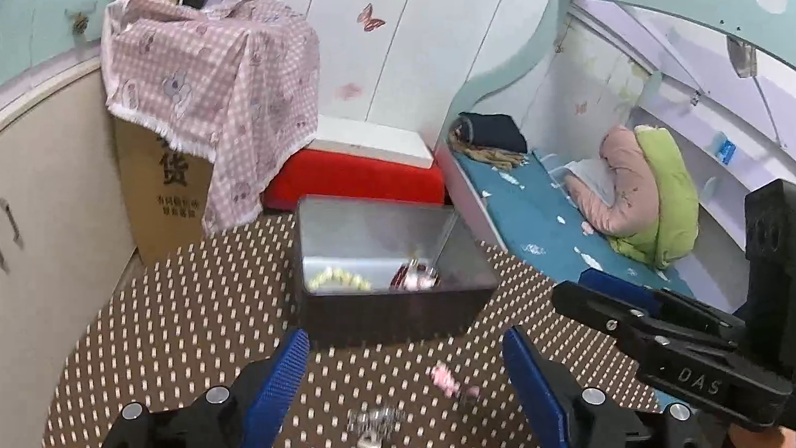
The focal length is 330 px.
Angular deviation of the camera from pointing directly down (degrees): 55°
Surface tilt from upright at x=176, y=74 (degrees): 5°
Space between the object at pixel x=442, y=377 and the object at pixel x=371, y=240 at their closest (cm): 2.1 cm
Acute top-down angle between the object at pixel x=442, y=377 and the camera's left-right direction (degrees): 33°
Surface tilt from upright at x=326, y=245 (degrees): 2°
